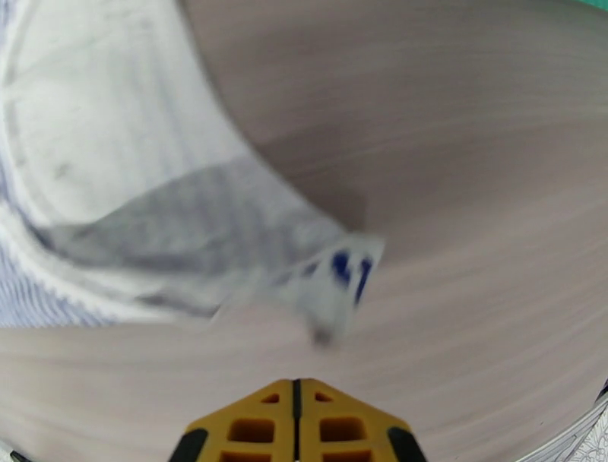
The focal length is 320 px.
Does the shirt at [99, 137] lie left or right of the jaws?
(A) left (B) right
-> (A) left
How far is it, along the gripper's heading, from the fingertips to the shirt?
(A) 5 cm (B) 3 cm
-> (A) 5 cm
Which one, up or down in the camera frame, makes the tool point straight at the shirt?
(A) down (B) up
-> (B) up
